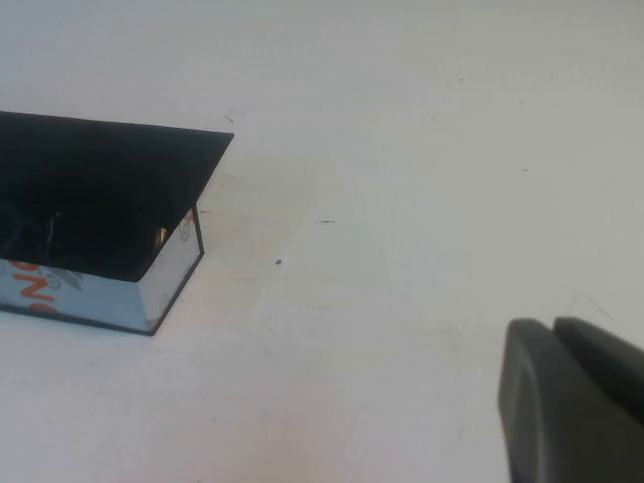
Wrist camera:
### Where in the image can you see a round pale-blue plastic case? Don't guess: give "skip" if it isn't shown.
skip

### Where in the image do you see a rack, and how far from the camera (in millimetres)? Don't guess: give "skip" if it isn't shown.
skip

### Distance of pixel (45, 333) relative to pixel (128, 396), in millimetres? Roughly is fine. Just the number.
67

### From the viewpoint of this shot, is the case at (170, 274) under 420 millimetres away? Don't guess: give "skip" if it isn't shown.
Yes.

